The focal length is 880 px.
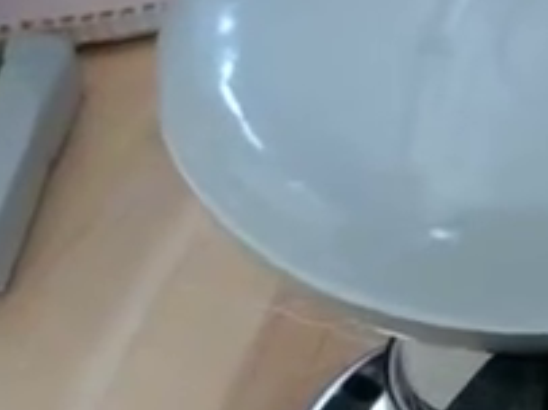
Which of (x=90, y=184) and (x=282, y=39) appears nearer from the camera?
(x=282, y=39)

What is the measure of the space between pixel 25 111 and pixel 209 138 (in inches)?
9.80

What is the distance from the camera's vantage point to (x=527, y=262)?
92mm

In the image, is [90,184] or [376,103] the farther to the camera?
[90,184]

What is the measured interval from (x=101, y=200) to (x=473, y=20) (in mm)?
252

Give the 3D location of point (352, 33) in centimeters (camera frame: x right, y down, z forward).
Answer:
(1.0, -2.1, 10.7)

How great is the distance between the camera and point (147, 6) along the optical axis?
0.402 meters

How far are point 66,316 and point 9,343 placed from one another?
1.9 centimetres

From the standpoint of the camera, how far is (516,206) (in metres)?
0.094

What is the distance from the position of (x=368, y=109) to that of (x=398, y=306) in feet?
0.077

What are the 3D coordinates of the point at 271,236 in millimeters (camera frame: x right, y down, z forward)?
(0, 4, 101)

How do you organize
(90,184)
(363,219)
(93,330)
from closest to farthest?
1. (363,219)
2. (93,330)
3. (90,184)

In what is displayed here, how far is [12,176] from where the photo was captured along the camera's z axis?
31.8cm

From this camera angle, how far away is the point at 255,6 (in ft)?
0.370

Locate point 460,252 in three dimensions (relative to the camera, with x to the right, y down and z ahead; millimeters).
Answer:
(21, 5, 94)

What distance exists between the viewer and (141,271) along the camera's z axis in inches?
12.38

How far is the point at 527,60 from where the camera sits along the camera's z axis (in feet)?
0.329

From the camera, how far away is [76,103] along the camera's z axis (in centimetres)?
37.1

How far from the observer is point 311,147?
101mm

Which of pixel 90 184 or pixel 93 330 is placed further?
pixel 90 184

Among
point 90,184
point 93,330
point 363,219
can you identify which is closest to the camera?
point 363,219

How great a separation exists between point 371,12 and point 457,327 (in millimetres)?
41

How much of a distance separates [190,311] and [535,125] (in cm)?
21.5
